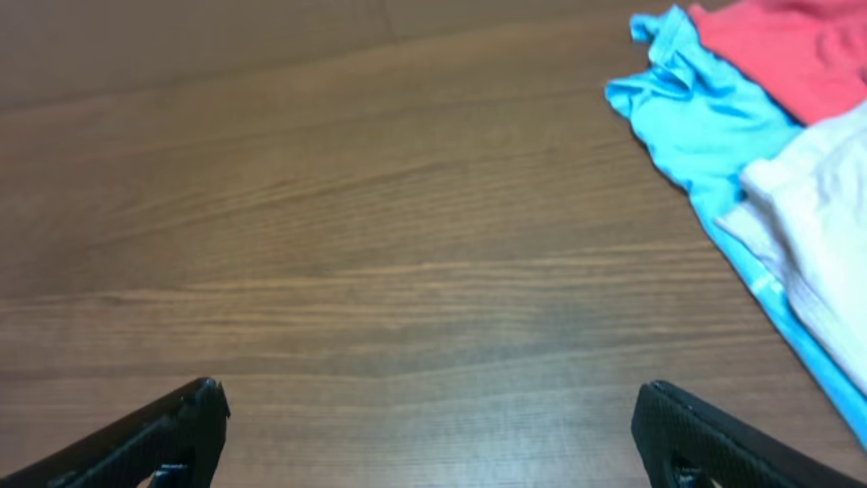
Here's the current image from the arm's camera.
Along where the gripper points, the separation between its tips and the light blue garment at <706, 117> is 323mm.
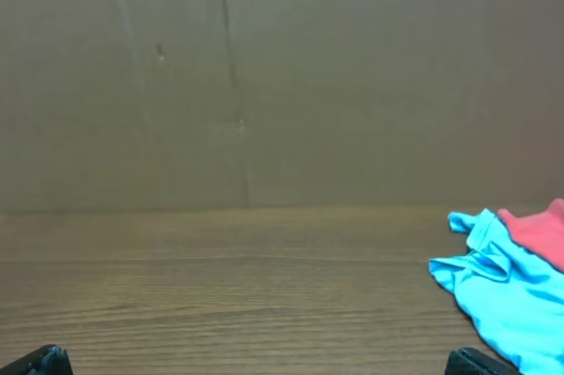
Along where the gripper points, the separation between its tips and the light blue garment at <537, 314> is 217mm.
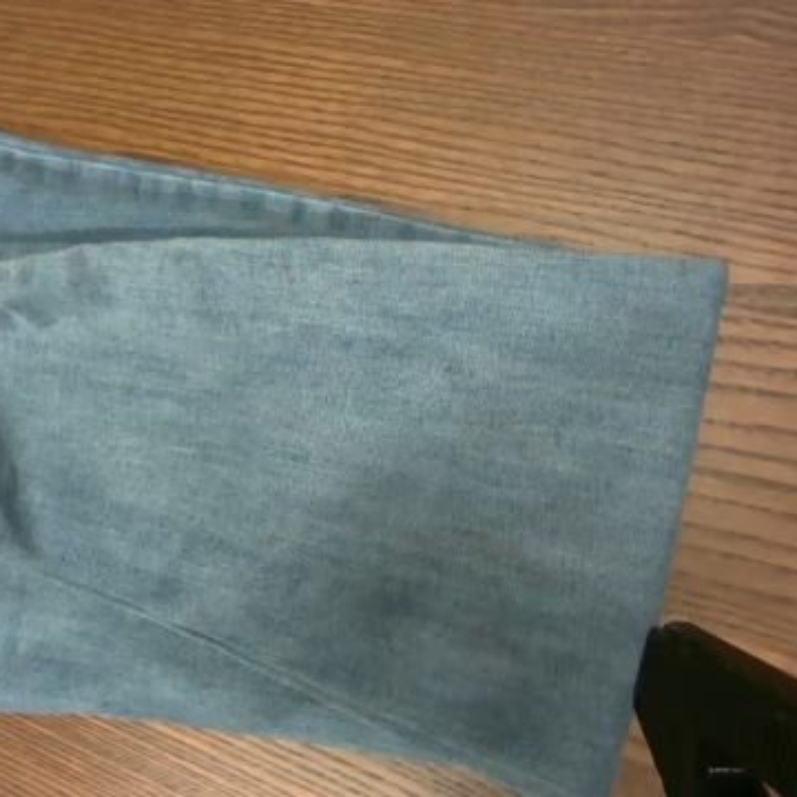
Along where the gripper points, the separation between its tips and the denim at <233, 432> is 185mm.
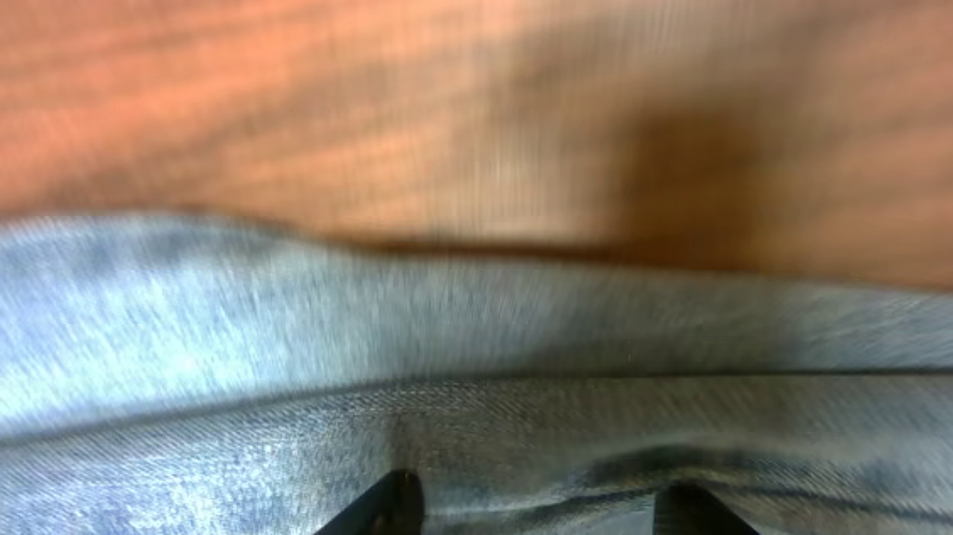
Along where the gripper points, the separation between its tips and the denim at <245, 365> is 16mm.
